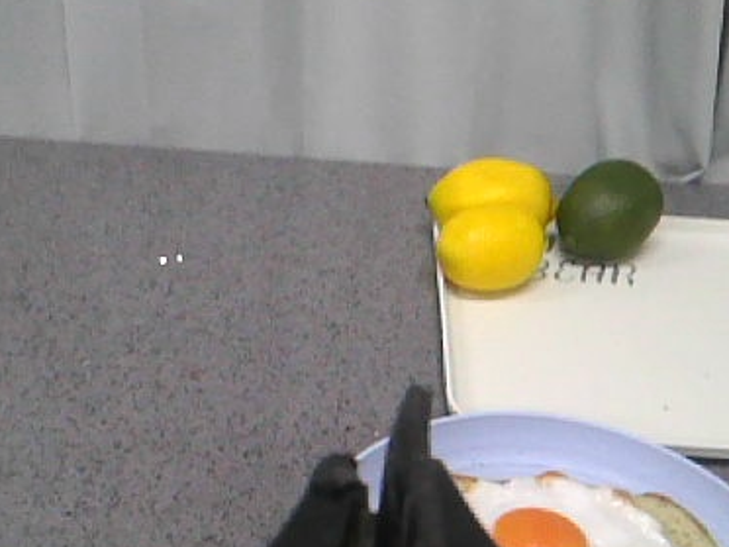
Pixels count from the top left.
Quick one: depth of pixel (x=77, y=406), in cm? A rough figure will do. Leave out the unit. 52
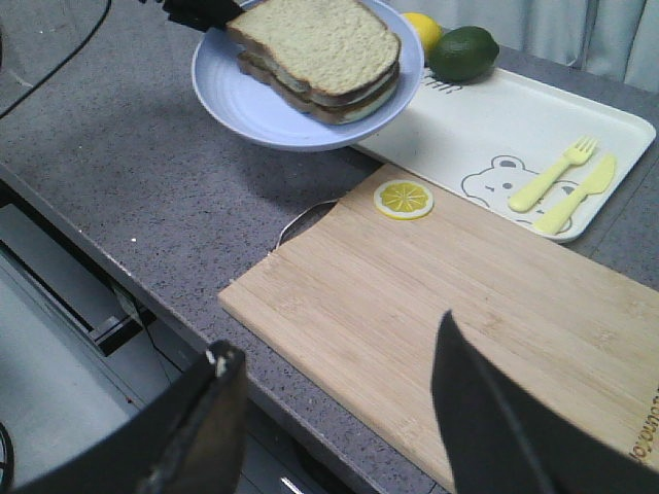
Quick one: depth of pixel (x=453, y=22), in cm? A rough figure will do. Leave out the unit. 81
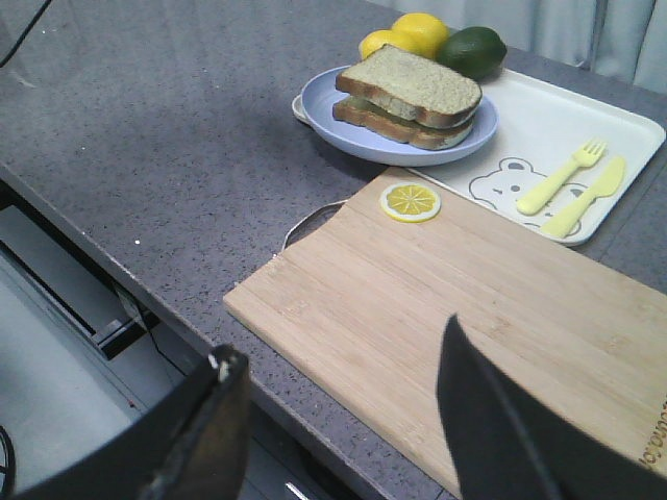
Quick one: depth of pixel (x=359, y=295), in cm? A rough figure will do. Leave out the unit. 42
